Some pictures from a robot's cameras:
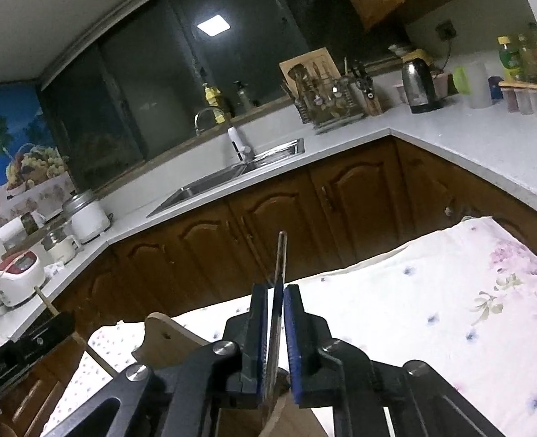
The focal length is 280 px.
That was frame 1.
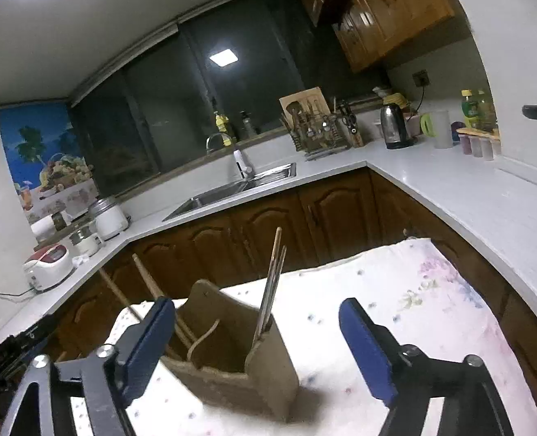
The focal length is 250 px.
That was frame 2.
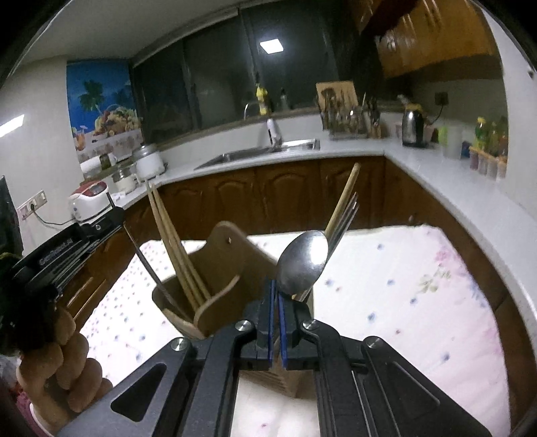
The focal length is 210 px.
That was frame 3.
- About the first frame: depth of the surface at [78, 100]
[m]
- Around 1.7 metres.
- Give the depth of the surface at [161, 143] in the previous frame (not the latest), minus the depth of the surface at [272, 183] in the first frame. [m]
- 0.8 metres.
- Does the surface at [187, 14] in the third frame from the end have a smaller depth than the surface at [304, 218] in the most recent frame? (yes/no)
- No.
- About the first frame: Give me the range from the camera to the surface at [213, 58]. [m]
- Around 1.5 metres.
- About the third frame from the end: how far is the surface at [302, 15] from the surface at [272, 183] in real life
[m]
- Around 1.2 metres.
